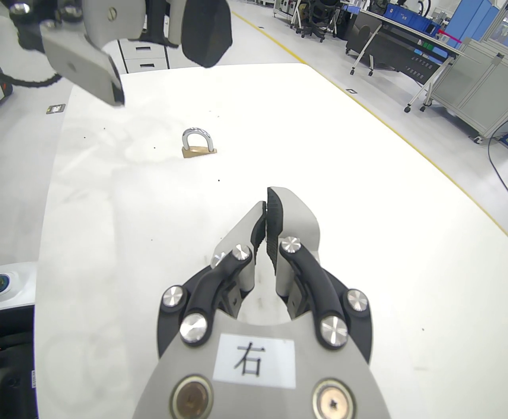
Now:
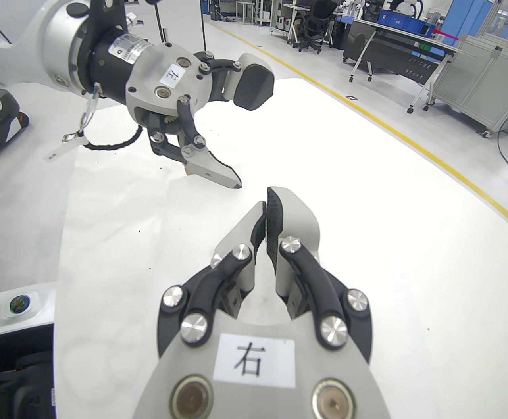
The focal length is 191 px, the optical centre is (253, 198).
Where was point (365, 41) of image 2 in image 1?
[369, 34]
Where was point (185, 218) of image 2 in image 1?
[181, 204]
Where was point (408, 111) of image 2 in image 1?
[406, 110]
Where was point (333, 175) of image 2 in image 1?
[337, 169]
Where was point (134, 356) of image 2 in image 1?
[123, 351]
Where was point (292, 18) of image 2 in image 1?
[297, 1]
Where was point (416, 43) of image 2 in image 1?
[419, 41]
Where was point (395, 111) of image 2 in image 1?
[392, 109]
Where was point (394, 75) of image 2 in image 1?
[395, 72]
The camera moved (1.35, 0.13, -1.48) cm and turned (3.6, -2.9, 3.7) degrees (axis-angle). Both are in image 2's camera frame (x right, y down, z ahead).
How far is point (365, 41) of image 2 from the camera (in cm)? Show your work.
Match in image 1: (369, 34)
Lens distortion: too large to triangulate
Depth by eye ≈ 303.9 cm
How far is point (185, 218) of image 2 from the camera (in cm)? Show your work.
Match in image 1: (181, 204)
Lens distortion: small
Corrected for the turn = (181, 204) rotated by (-3.6, 2.9, -3.7) degrees = (192, 220)
Parallax in x = 192 - 185 = 7 px, too small to triangulate
Depth by eye ≈ 25.3 cm
